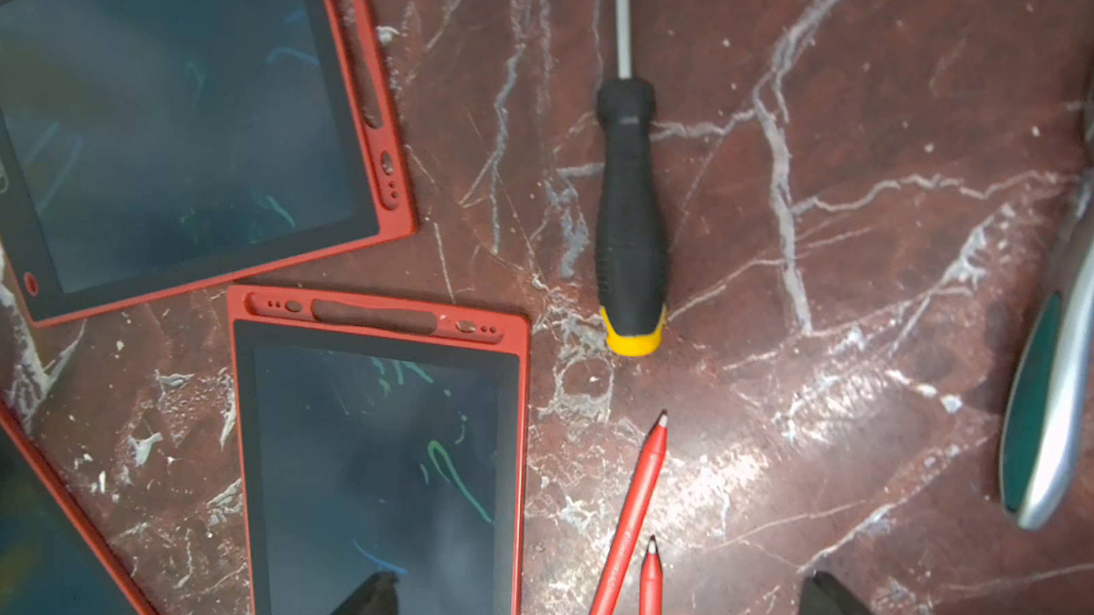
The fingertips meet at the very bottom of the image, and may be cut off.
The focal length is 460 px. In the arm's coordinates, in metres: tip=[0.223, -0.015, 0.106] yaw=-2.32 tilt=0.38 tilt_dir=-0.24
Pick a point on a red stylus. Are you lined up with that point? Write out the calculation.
Red stylus: at (656, 446)
Going straight down, the gripper lands at: (644, 433)
Gap right in the picture ~ 0.005 m
Gap up in the picture ~ -0.004 m
Picture right, in the arm's axes = (cos(yaw), sin(yaw)) = (cos(-2.32), sin(-2.32)) = (-0.681, -0.732)
Picture up, in the arm's axes = (-sin(yaw), cos(yaw)) = (0.732, -0.681)
Move = gap right * picture right + gap up * picture up = 0.005 * (-0.681, -0.732) + (-0.004) * (0.732, -0.681) = (-0.006, -0.001) m
Target = tip + move = (0.223, -0.015) + (-0.006, -0.001) = (0.217, -0.016) m
Distance to move = sqrt((-0.006)**2 + (-0.001)**2) = 0.006 m
Lined up (within 0.02 m)? 0.006 < 0.02, so yes
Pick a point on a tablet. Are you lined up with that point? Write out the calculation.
Tablet: at (381, 415)
Going straight down, the gripper lands at: (644, 433)
Gap right in the picture ~ -0.118 m
Gap up in the picture ~ 0.001 m
Picture right, in the arm's axes = (cos(yaw), sin(yaw)) = (cos(-2.32), sin(-2.32)) = (-0.681, -0.732)
Picture up, in the arm's axes = (-sin(yaw), cos(yaw)) = (0.732, -0.681)
Move = gap right * picture right + gap up * picture up = -0.118 * (-0.681, -0.732) + 0.001 * (0.732, -0.681) = (0.081, 0.086) m
Target = tip + move = (0.223, -0.015) + (0.081, 0.086) = (0.304, 0.071) m
Distance to move = sqrt(0.081**2 + 0.086**2) = 0.118 m
Lined up (within 0.02 m)? 0.118 >= 0.02, so no
